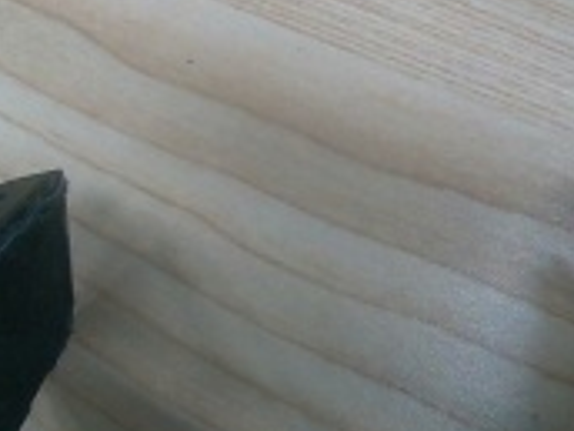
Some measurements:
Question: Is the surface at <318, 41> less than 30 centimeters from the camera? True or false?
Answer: True.

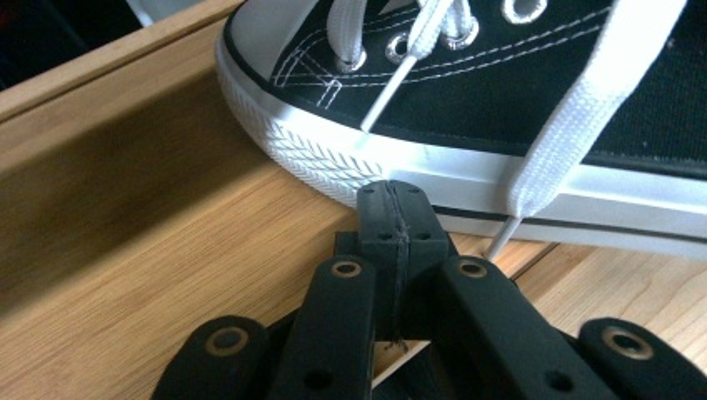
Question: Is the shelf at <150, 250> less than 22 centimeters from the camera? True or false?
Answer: True.

